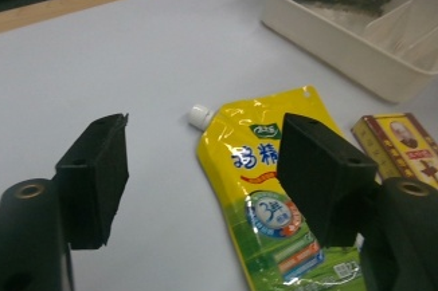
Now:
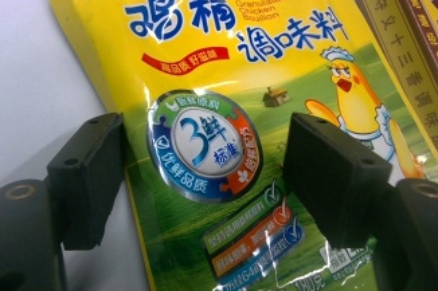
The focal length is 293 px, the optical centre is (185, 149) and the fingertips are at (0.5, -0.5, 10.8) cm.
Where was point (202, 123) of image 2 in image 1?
[269, 204]
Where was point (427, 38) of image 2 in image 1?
[398, 162]
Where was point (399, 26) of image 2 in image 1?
[382, 155]
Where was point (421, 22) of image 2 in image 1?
[392, 153]
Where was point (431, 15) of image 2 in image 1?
[400, 149]
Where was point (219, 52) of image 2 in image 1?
[274, 174]
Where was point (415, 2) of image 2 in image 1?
[388, 142]
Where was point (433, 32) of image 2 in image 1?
[402, 158]
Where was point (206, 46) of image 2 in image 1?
[268, 171]
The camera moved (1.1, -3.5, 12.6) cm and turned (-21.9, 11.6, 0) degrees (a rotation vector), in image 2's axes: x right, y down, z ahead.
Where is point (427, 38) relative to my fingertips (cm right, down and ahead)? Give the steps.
Match in image 1: (398, 162)
Lens distortion: small
With the camera's turn undone = (398, 162) rotated by (21.9, -11.6, 0) degrees = (326, 51)
Parallax in x = 326 - 427 = -101 px
Pixels from centre = 326 - 185 = 141 px
Depth = (focal length * move right - pixels from centre * move ahead) / parallax = (293 * 1.1 - 141 * 12.6) / (-101) = (322.3 - 1776.6) / (-101) = -1454.3 / (-101) = 14.4 cm
Right of the camera ≈ 12.1 cm
Down from the camera ≈ -5.6 cm
Offset = (right, down, depth) - fingertips = (12.1, -5.6, 14.4) - (0.5, -0.5, 10.8) = (11.6, -5.1, 3.6) cm
If I closed now, would that point be between the fingertips? no
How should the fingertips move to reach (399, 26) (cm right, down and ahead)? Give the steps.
Match in image 1: (382, 155)
Lens distortion: small
With the camera's turn undone = (382, 155) rotated by (21.9, -11.6, 0) degrees = (314, 44)
Parallax in x = 314 - 399 = -85 px
Pixels from centre = 314 - 185 = 129 px
Depth = (focal length * move right - pixels from centre * move ahead) / parallax = (293 * 1.1 - 129 * 12.6) / (-85) = (322.3 - 1625.4) / (-85) = -1303.1 / (-85) = 15.3 cm
Right of the camera ≈ 11.3 cm
Down from the camera ≈ -6.6 cm
Offset = (right, down, depth) - fingertips = (11.3, -6.6, 15.3) - (0.5, -0.5, 10.8) = (10.8, -6.1, 4.5) cm
If I closed now, would that point be between the fingertips? no
